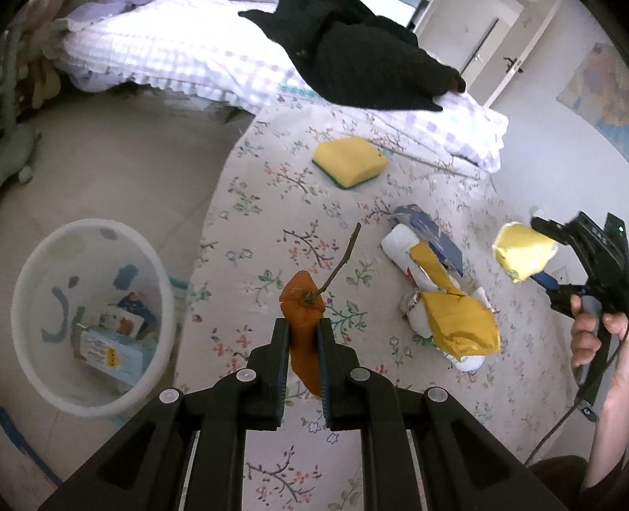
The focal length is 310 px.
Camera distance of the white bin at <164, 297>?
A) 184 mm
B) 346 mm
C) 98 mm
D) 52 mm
A
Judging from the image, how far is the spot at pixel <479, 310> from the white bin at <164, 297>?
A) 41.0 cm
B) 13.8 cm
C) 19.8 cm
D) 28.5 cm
D
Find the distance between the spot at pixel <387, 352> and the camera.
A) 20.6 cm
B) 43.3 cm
A
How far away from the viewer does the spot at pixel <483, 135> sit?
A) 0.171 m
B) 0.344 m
B
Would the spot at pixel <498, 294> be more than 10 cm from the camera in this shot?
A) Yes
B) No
A
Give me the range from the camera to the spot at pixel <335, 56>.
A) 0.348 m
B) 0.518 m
A
